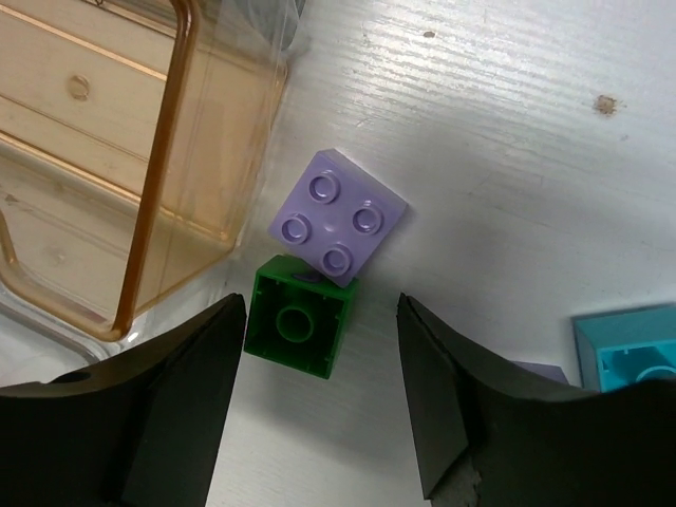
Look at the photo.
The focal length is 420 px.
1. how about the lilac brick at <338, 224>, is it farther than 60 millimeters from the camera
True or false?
true
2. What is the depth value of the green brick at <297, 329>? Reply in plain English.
Roughly 138 millimeters from the viewpoint.
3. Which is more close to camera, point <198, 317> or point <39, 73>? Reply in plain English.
Point <198, 317>, I think.
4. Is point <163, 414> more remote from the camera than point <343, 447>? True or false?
false
